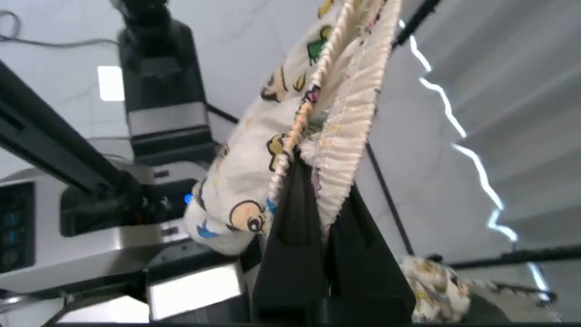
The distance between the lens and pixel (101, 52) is 1.08 m.
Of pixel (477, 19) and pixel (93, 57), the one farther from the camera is pixel (477, 19).
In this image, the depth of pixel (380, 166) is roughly 1.31 m.
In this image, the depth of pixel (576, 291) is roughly 1.15 m.
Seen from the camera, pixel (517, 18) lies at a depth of 1.21 m.
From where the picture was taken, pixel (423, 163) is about 1.39 m away.
